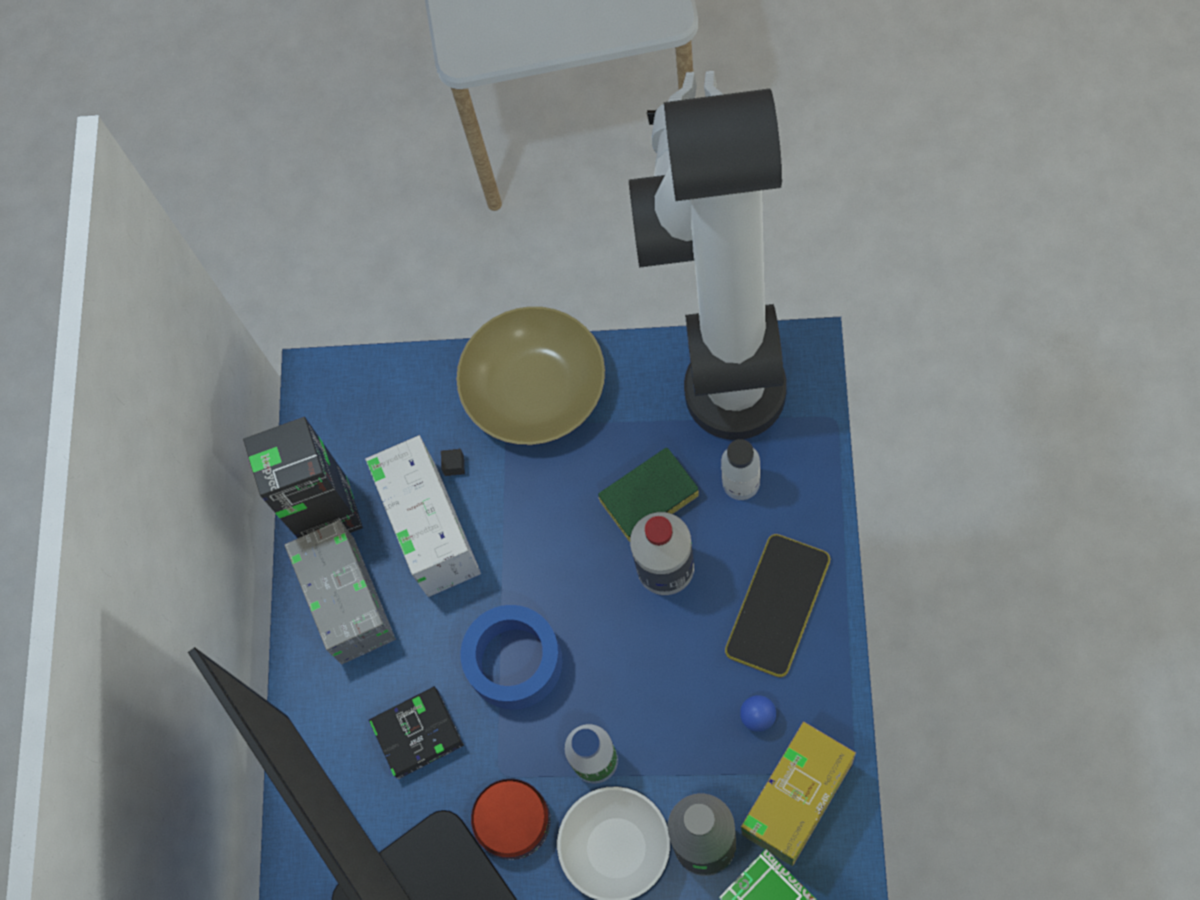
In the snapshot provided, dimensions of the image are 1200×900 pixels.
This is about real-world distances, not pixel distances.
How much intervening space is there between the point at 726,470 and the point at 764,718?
28.0 centimetres

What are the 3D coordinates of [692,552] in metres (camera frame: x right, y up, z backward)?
(0.104, -0.116, -1.919)

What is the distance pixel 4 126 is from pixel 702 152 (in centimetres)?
226.2

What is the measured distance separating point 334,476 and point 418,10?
1.721 m

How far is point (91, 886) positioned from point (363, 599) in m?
0.505

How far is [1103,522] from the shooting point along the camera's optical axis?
2.911m

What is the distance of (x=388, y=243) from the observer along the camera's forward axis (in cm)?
321.1

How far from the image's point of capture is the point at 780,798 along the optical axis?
5.897ft

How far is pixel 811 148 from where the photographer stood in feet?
10.506

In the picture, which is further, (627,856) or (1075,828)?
(1075,828)

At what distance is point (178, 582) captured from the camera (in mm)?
1768

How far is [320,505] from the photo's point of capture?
6.258 feet

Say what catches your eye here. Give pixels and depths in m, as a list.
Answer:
- sponge [648, 491]: 1.974 m

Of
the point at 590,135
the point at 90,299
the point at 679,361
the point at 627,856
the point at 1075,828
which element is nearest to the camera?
the point at 90,299

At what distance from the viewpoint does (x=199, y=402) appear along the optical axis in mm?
1872

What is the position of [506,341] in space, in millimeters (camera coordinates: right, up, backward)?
(-114, 132, -2068)

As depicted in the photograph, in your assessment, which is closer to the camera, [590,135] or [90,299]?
[90,299]

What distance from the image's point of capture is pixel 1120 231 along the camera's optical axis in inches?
121.68
